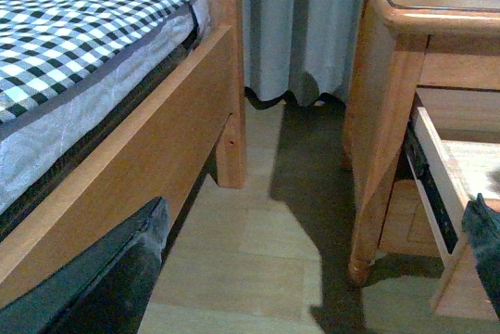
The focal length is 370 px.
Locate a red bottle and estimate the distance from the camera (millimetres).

I can't answer that: there isn't a red bottle in the photo.

Find a checked mattress. Give the pixel, then the depth in millimetres.

x=69, y=19, 338 mm

